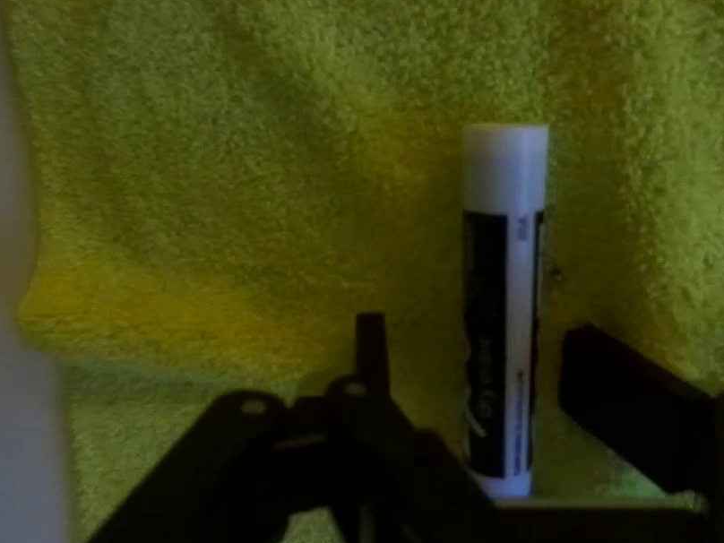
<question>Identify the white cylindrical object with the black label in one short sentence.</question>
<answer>It is a dry erase marker.</answer>
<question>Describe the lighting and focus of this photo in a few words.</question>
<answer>Dim and slightly blurry.</answer>
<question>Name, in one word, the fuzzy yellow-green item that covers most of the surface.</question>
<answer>Towel</answer>
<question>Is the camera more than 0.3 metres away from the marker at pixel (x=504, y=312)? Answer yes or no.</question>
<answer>no</answer>
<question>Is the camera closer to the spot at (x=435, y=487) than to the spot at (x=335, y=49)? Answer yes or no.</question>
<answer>yes</answer>
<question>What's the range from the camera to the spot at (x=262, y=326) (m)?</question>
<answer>The depth is 0.182 metres.</answer>
